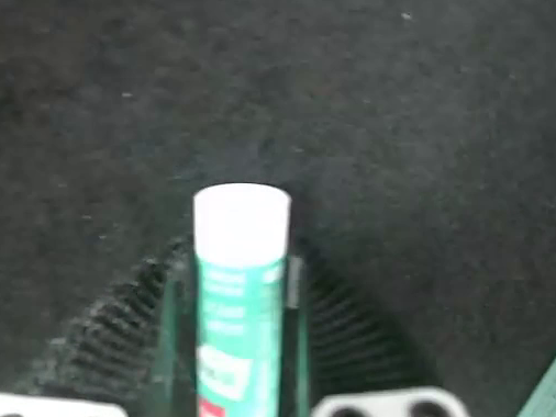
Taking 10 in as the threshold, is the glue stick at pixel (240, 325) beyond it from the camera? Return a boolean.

False

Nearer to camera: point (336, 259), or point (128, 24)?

Closer: point (128, 24)

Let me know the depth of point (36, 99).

4.4 in.

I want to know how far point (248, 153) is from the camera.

The camera is 4.6 in from point (248, 153).

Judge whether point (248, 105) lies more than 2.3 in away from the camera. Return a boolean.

True

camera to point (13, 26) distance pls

Close to 4.1 in.

